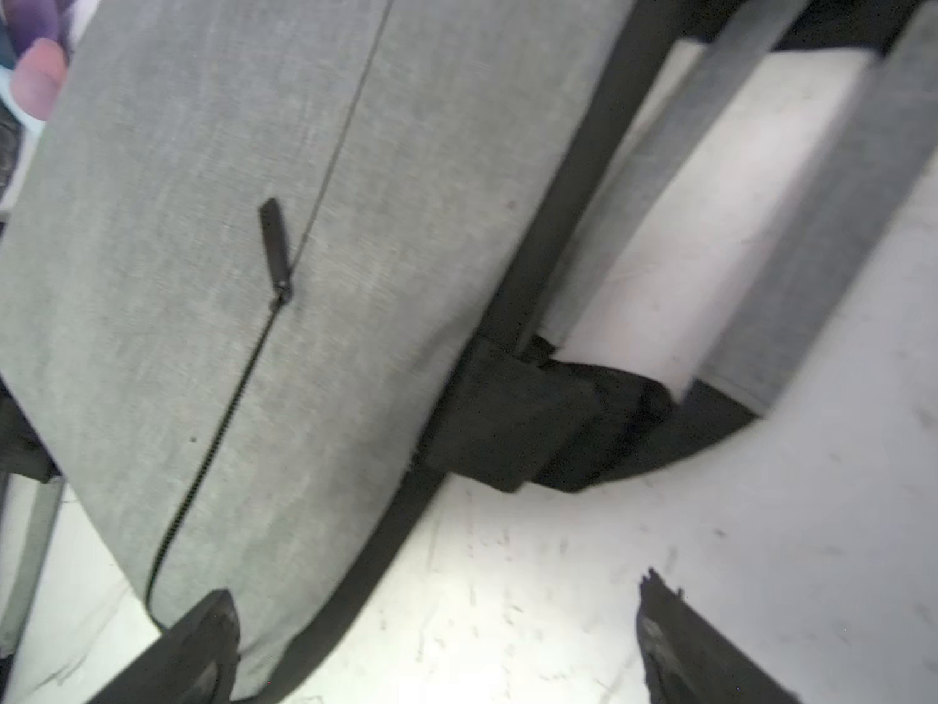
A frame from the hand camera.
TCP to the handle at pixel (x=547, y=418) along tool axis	3.0 cm.
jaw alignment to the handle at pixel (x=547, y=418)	Right 2.9 cm, then up 2.9 cm.
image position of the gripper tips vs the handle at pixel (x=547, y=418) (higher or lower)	Lower.
